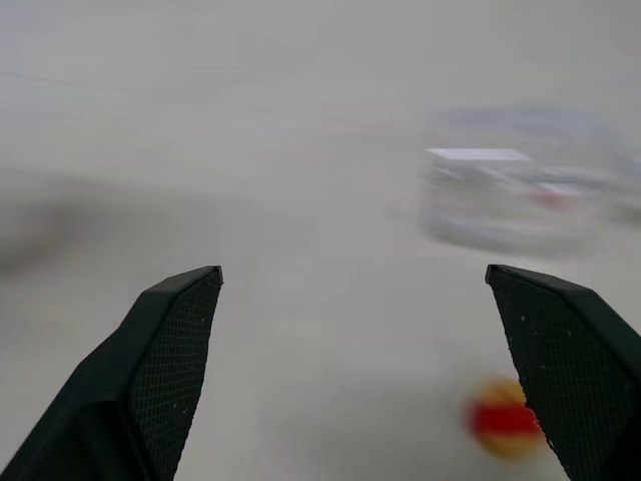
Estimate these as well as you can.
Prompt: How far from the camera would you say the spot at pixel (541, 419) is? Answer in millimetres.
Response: ~79 millimetres.

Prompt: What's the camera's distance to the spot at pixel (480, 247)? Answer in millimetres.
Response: ~212 millimetres.

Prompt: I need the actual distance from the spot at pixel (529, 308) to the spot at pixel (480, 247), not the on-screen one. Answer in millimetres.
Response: ~136 millimetres.

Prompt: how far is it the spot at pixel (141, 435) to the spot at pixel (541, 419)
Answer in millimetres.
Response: ~74 millimetres.

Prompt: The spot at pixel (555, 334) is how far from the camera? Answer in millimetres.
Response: ~75 millimetres.

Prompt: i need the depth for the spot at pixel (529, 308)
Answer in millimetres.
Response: ~84 millimetres.

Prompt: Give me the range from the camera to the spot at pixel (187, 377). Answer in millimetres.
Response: ~78 millimetres.

